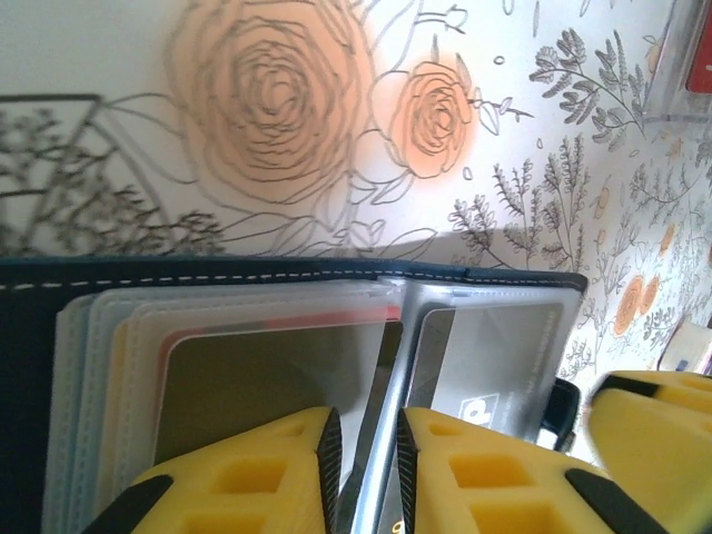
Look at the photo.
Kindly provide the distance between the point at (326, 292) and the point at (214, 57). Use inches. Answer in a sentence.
A straight line from the point at (326, 292) to the point at (214, 57) would be 1.7 inches long.
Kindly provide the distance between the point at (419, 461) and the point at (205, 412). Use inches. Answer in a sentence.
A straight line from the point at (419, 461) to the point at (205, 412) would be 1.4 inches long.
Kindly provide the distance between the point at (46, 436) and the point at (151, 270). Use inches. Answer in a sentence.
A straight line from the point at (46, 436) to the point at (151, 270) would be 1.1 inches long.
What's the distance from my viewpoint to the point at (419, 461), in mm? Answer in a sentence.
In camera coordinates, the point at (419, 461) has a depth of 66 millimetres.
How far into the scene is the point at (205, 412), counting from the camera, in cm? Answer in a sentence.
The point at (205, 412) lies at roughly 7.1 centimetres from the camera.
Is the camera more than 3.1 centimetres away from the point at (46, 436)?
yes
